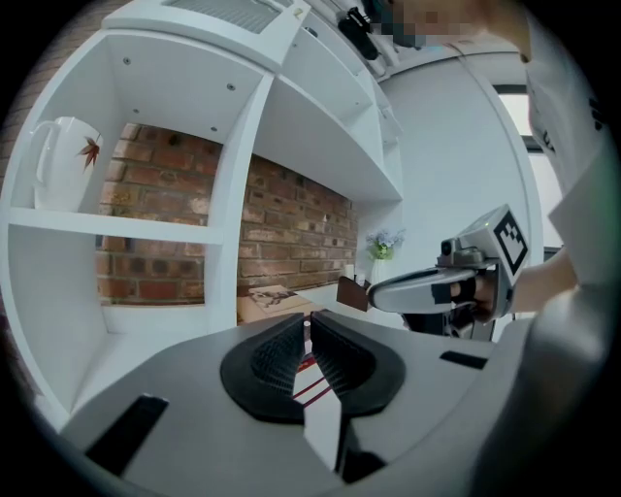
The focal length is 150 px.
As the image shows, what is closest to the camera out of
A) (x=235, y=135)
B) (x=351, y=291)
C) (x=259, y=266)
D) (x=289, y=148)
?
(x=235, y=135)

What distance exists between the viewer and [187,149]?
11.47 inches

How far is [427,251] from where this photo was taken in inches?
21.09

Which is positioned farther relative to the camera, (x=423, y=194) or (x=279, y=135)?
(x=423, y=194)

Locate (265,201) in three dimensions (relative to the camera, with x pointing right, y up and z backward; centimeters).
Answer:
(-15.2, 15.2, -47.7)

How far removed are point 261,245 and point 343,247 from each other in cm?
48.6

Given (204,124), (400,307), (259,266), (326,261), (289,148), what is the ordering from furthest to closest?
(326,261), (259,266), (289,148), (204,124), (400,307)

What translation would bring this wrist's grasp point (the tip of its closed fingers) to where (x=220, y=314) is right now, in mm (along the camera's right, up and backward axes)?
(-105, -21, -27)

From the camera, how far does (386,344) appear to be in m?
0.061

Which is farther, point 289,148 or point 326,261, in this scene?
point 326,261

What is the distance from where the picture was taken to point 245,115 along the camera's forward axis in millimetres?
149

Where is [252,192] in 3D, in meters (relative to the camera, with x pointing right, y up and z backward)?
(-0.185, 0.173, -0.443)

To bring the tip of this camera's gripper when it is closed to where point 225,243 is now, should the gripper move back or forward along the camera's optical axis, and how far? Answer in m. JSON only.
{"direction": "forward", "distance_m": 0.022}

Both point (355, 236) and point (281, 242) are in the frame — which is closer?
point (281, 242)

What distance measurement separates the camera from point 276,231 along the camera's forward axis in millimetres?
514

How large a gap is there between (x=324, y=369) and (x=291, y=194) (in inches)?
21.66

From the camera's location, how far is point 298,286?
1.967ft

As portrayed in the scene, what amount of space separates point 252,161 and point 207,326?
50.2cm

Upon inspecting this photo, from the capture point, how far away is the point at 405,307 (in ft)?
0.335

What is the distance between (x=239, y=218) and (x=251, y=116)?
5.00 inches

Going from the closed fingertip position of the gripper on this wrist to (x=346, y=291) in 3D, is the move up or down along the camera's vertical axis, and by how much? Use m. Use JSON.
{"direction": "down", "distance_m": 0.149}

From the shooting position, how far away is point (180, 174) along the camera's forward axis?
0.961 feet

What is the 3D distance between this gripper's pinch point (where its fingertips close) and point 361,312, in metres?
0.601

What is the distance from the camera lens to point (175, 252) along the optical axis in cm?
30.4

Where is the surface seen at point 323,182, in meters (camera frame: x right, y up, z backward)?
(0.055, 0.253, -0.559)

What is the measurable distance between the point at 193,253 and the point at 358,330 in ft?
1.421

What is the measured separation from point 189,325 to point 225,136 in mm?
454
